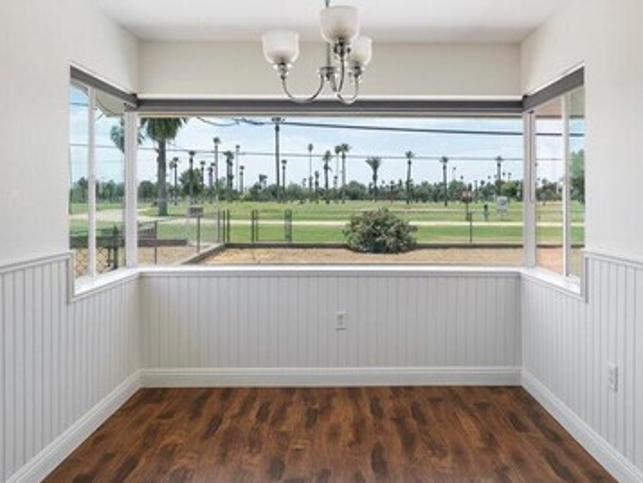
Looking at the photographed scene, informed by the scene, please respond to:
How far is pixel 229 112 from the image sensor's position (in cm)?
447

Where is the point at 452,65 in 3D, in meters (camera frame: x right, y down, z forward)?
(0.98, -1.30, 4.35)

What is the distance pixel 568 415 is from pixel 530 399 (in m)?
0.56

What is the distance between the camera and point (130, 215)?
14.8ft

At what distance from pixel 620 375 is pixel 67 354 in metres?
2.80

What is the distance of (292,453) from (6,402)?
1406mm

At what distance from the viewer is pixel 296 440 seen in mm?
3441

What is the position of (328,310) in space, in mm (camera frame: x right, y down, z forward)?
(57, 494, 4408)

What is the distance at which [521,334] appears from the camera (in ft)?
14.3

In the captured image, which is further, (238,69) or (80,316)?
(238,69)

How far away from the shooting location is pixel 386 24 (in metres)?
3.87

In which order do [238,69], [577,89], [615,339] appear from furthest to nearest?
[238,69] → [577,89] → [615,339]

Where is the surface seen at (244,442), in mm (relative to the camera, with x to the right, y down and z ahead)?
(-423, 1100, 3429)

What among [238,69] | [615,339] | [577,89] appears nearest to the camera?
[615,339]

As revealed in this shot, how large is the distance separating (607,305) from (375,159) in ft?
7.22

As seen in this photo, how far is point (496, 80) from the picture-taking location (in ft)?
14.3

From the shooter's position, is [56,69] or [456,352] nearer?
[56,69]

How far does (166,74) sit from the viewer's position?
4.35 meters

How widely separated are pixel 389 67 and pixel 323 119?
2.17ft

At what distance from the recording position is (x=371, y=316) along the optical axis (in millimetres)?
4404

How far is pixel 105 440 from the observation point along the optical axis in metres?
3.47

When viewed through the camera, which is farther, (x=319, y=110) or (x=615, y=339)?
(x=319, y=110)

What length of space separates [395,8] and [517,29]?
1.01 meters
